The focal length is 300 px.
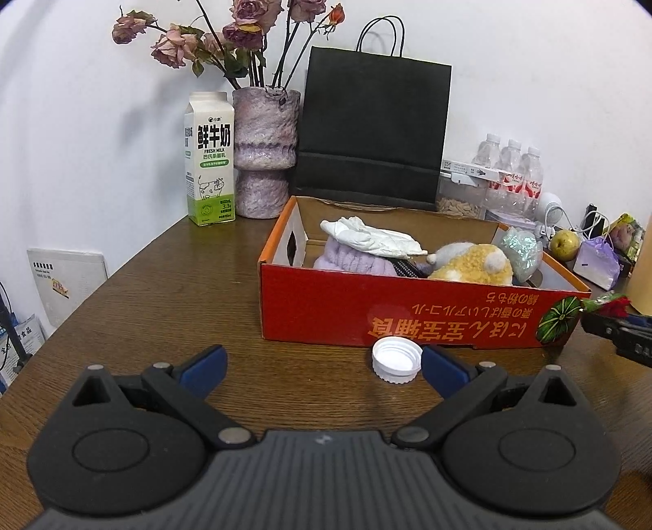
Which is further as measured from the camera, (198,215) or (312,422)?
(198,215)

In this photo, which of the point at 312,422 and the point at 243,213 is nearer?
the point at 312,422

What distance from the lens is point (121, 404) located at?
2.50 inches

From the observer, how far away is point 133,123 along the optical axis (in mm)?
547

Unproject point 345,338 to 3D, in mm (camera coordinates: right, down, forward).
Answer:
(17, 54, 242)

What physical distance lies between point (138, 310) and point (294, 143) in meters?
0.382

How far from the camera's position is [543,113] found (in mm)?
519

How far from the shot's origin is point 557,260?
52.7 cm

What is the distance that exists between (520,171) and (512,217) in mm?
136

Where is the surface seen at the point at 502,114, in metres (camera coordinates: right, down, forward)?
(0.403, -0.356, 0.535)

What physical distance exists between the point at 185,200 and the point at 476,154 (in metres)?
0.667

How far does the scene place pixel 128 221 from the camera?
0.654m

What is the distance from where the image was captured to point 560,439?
45 mm

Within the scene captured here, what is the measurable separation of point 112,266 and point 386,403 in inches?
32.69

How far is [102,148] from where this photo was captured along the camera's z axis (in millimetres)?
566

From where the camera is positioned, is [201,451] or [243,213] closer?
[201,451]

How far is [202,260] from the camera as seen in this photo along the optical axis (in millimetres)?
374
